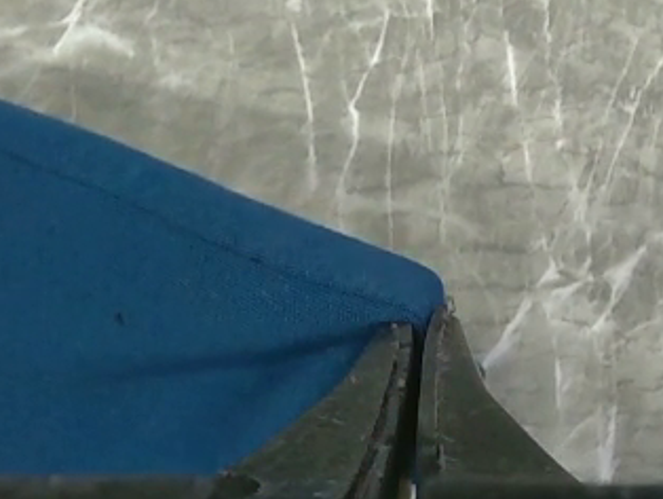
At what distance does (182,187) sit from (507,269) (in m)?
0.11

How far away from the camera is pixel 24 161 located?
0.25m

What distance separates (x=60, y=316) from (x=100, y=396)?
2.5 centimetres

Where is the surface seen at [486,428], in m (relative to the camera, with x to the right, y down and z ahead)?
(0.017, 0.020, 0.092)

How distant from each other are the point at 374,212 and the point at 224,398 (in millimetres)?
78

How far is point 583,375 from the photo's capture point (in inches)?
10.71

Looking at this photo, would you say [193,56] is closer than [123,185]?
No

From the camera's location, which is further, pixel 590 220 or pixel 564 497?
pixel 590 220

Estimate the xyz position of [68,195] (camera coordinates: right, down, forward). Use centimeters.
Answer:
(-7.4, -1.6, 24.9)

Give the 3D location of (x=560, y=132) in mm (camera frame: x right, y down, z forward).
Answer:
(81, -41, 284)

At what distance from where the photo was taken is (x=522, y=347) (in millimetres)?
272

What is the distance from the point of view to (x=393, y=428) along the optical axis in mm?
96

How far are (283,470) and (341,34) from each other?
22.2 cm

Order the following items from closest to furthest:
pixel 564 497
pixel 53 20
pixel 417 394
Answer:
pixel 564 497 < pixel 417 394 < pixel 53 20

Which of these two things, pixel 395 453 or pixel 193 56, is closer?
pixel 395 453

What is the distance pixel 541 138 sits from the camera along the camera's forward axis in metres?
0.28

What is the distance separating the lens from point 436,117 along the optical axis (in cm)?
28.2

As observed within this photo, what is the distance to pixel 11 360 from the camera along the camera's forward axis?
249mm

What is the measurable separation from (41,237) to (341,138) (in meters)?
0.10

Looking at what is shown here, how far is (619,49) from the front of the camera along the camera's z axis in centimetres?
29.1

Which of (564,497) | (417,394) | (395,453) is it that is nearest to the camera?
(564,497)

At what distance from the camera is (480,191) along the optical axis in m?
0.28
